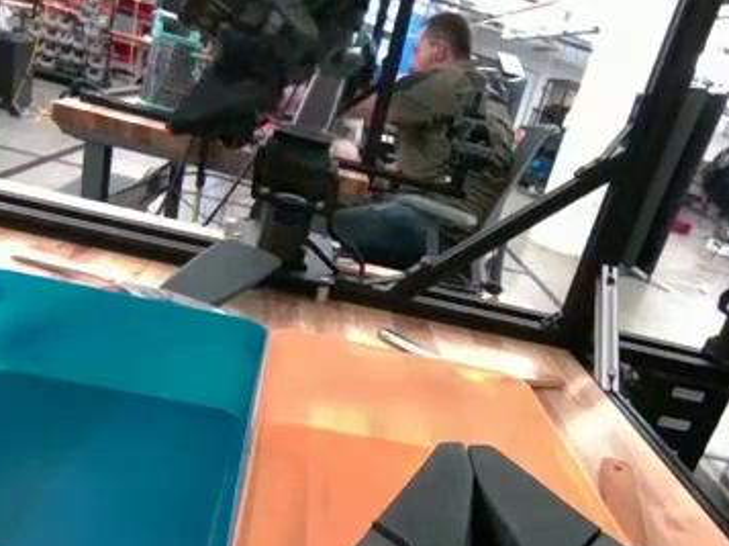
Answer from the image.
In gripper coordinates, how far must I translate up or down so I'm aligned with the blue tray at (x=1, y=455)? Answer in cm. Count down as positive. 11.7
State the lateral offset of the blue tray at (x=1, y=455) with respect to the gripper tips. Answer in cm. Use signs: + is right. -24.3
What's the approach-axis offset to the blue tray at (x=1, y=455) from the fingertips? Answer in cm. 23.8
